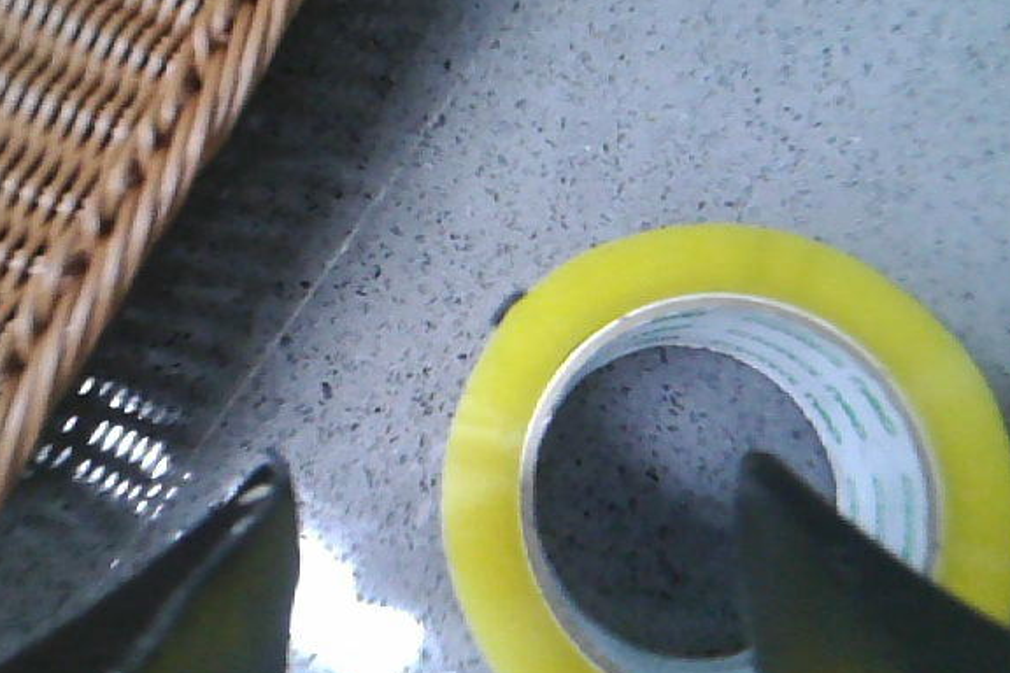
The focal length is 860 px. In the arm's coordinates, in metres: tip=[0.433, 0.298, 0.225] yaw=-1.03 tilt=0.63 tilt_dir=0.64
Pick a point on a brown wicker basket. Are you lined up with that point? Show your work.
Brown wicker basket: pixel (116, 14)
Going straight down, the gripper lands at: (530, 520)
Offset right in the picture ≈ -0.111 m
Offset up in the picture ≈ 0.139 m
Picture right, in the arm's axes = (cos(yaw), sin(yaw)) = (cos(-1.03), sin(-1.03)) = (0.515, -0.857)
Picture up, in the arm's axes = (-sin(yaw), cos(yaw)) = (0.857, 0.515)
Move = offset right × picture right + offset up × picture up = -0.111 × (0.515, -0.857) + 0.139 × (0.857, 0.515) = (0.062, 0.167) m
Goal = tip + move = (0.433, 0.298) + (0.062, 0.167) = (0.495, 0.465) m
Length of the move = √(0.062² + 0.167²) = 0.178 m
Lined up (within 0.02 m)? 0.178 ≥ 0.02, so no
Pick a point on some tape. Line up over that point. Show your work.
Tape: pixel (895, 400)
Going straight down, the gripper lands at: (530, 520)
Offset right in the picture ≈ 0.075 m
Offset up in the picture ≈ 0.022 m
Picture right, in the arm's axes = (cos(yaw), sin(yaw)) = (cos(-1.03), sin(-1.03)) = (0.515, -0.857)
Picture up, in the arm's axes = (-sin(yaw), cos(yaw)) = (0.857, 0.515)
Move = offset right × picture right + offset up × picture up = 0.075 × (0.515, -0.857) + 0.022 × (0.857, 0.515) = (0.057, -0.053) m
Goal = tip + move = (0.433, 0.298) + (0.057, -0.053) = (0.490, 0.245) m
Length of the move = √(0.057² + (-0.053)²) = 0.078 m
Lined up already (within 0.02 m)? 0.078 ≥ 0.02, so no
